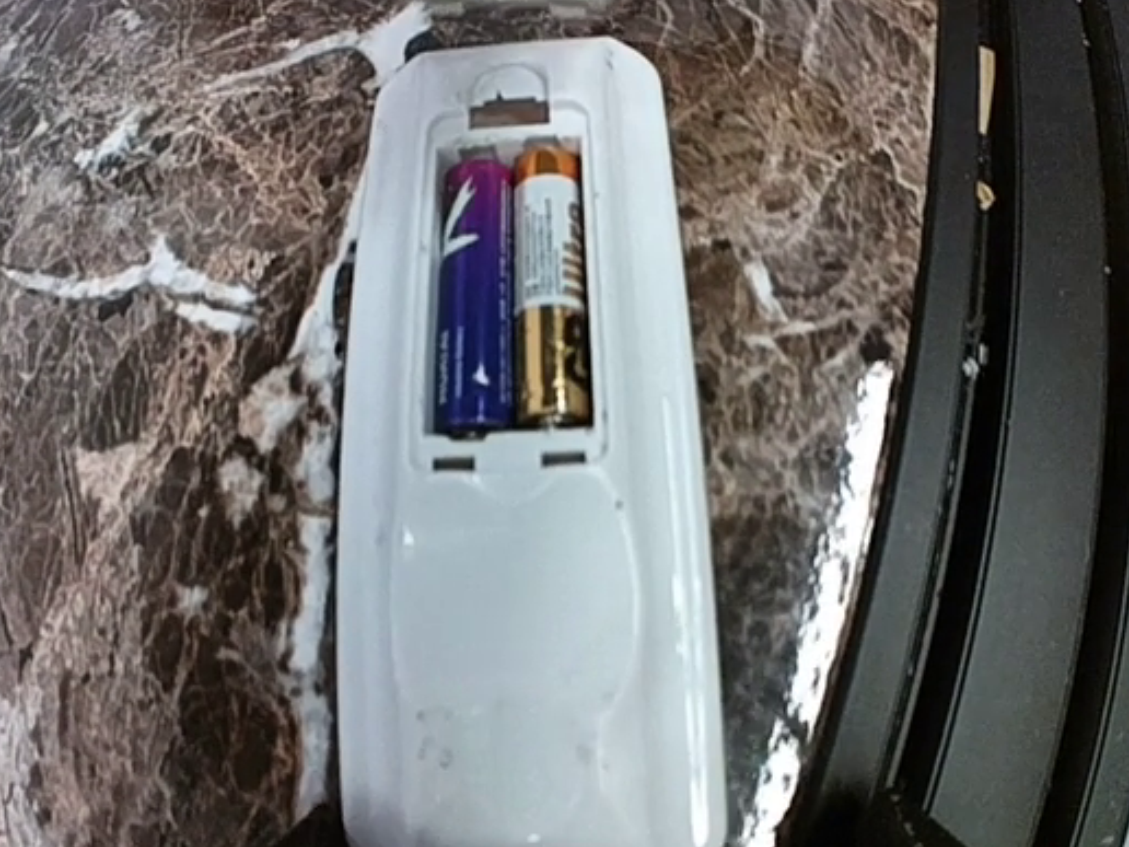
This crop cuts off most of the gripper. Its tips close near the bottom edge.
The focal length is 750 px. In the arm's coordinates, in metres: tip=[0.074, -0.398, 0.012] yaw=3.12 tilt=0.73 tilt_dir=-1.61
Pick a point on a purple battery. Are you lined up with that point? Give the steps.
Purple battery: pixel (475, 226)
Spot straight below the gripper: (614, 840)
Error right in the picture ~ -0.019 m
Error up in the picture ~ 0.084 m
Picture right, in the arm's axes = (cos(yaw), sin(yaw)) = (cos(3.12), sin(3.12)) = (-1.000, 0.022)
Picture up, in the arm's axes = (-sin(yaw), cos(yaw)) = (-0.022, -1.000)
Move = error right * picture right + error up * picture up = -0.019 * (-1.000, 0.022) + 0.084 * (-0.022, -1.000) = (0.017, -0.084) m
New position = tip + move = (0.074, -0.398) + (0.017, -0.084) = (0.091, -0.482) m
Distance to move = sqrt(0.017**2 + (-0.084)**2) = 0.086 m
Lined up (within 0.02 m)? 0.086 >= 0.02, so no
